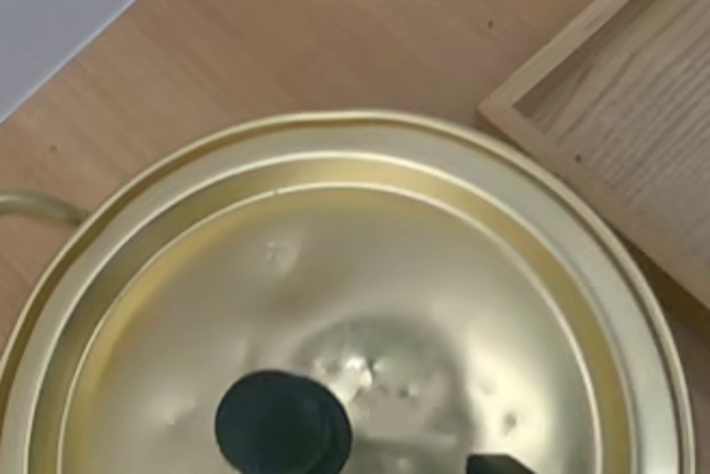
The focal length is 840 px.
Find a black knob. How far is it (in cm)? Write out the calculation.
Position in the image: (285, 431)
Endpoints: (243, 473), (326, 389)
Apparent span = √((326 - 243)² + (473 - 389)²) = 118 px
Physical span ≈ 2.5 cm
Depth = focal length · physical span / apparent span = 840 · 2.5 / 118 = 17.8 cm
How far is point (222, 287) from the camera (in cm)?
22.0
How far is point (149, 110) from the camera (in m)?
0.328
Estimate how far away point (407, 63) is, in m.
0.307
